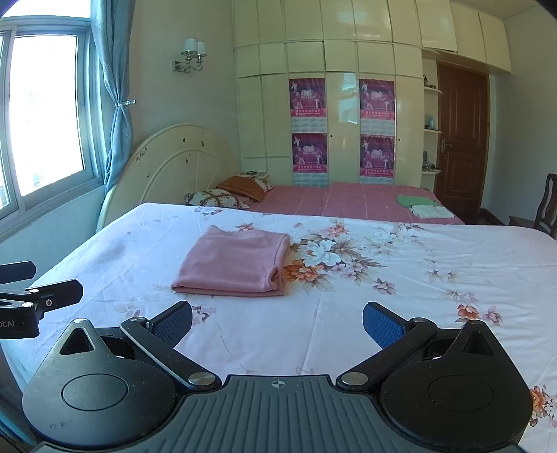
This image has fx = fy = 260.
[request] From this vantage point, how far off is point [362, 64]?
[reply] 2.14 meters
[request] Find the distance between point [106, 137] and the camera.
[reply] 1.07 meters
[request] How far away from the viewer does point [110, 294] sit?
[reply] 0.53 meters
